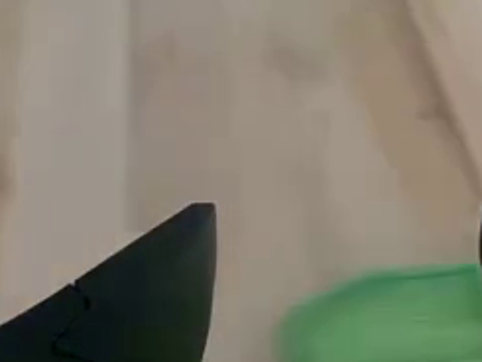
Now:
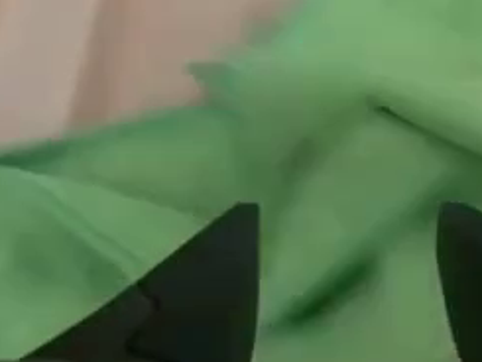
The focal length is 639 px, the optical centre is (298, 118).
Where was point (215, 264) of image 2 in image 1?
on the gripper
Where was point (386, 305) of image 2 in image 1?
out of view
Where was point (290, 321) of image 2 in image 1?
out of view
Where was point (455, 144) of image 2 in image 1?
out of view
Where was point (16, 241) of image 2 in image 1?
out of view
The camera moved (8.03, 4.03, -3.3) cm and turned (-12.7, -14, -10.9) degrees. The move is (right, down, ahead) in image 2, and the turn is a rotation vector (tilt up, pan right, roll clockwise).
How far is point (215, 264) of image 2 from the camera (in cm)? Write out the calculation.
Match in image 1: it moves with the camera, so can't triangulate
Depth ≈ 7.9 cm
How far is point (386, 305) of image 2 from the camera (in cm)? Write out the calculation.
Match in image 1: out of view, so can't triangulate
Depth ≈ 20.0 cm
